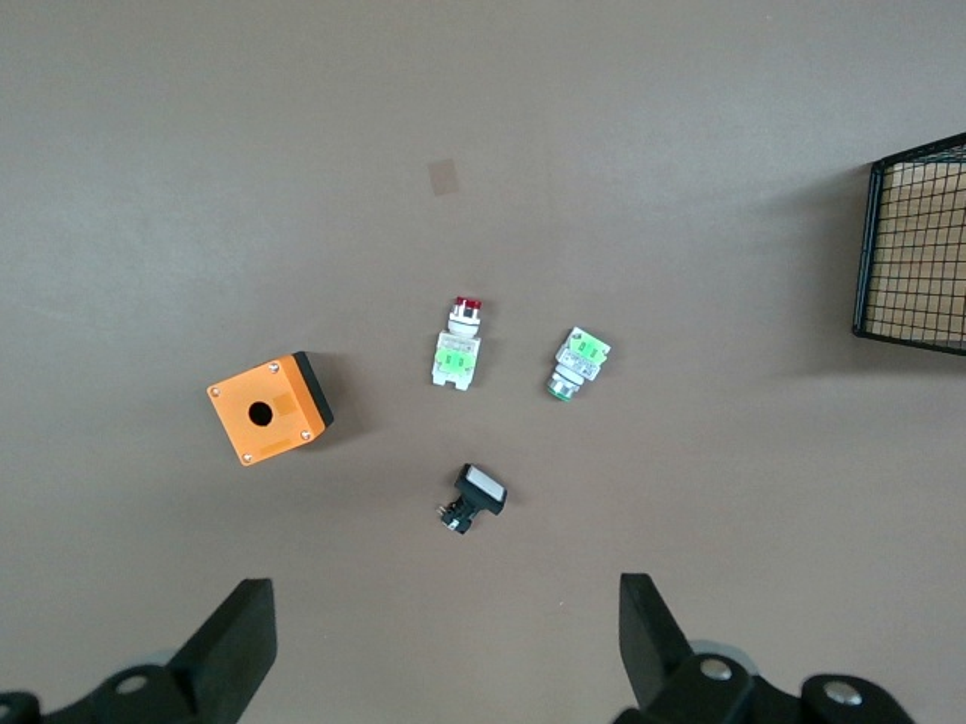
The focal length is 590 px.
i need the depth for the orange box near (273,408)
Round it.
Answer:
50 cm
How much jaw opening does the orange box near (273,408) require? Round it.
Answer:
9 cm
